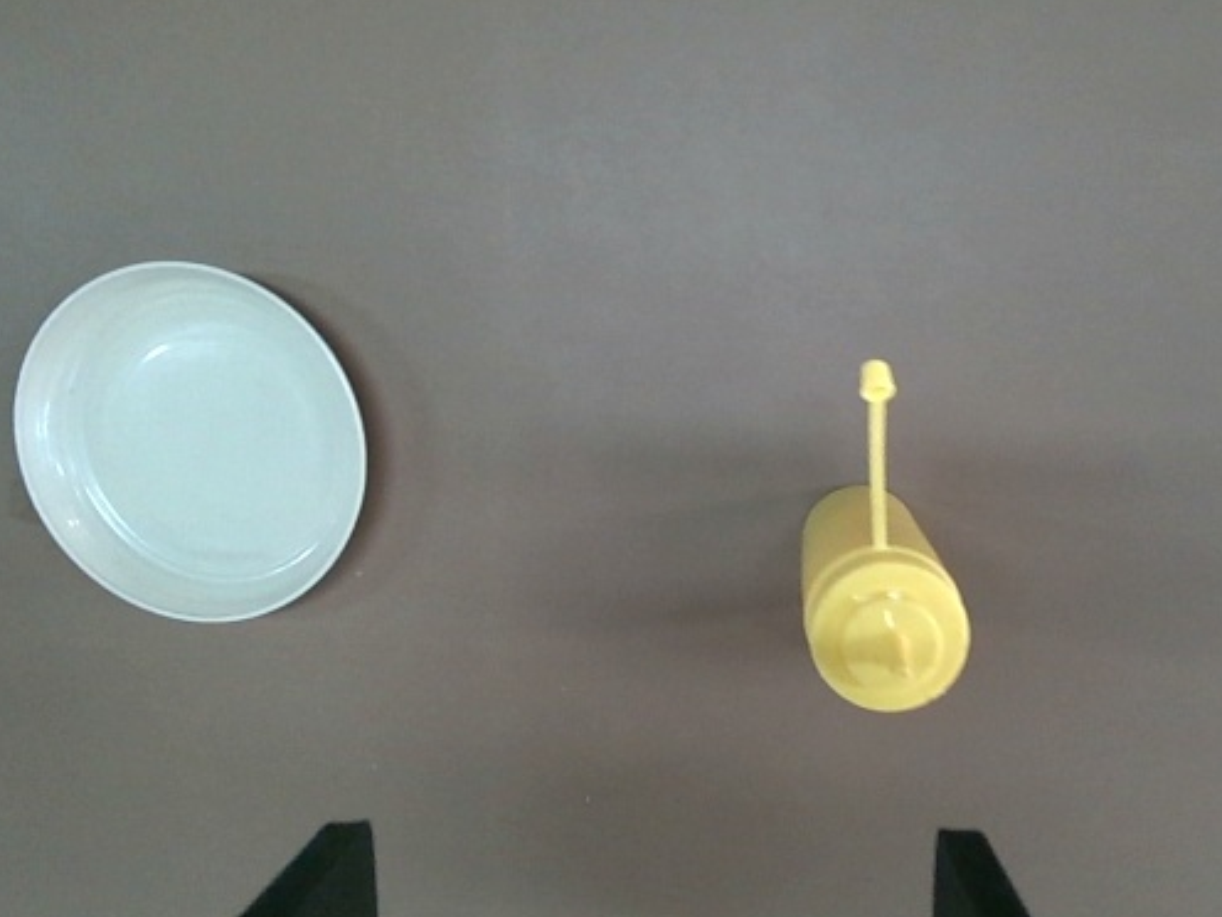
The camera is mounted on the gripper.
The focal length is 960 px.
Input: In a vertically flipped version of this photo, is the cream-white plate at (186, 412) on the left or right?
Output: left
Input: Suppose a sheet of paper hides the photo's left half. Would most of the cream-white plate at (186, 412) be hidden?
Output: yes
